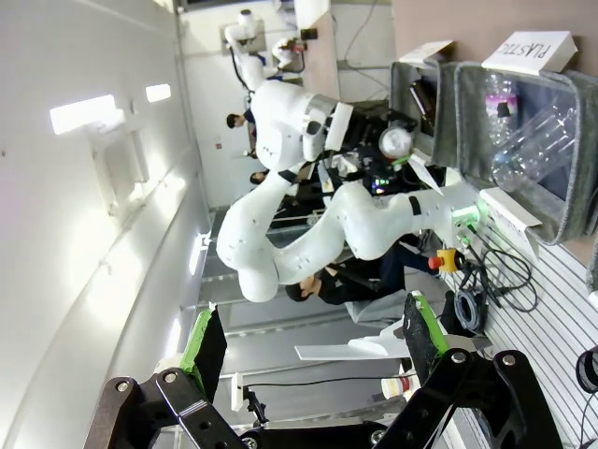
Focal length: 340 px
Tell me how far into the scene the surface at 568,383 sits, measured from the camera. Tell me briefly.
Depth: 17.2 inches.

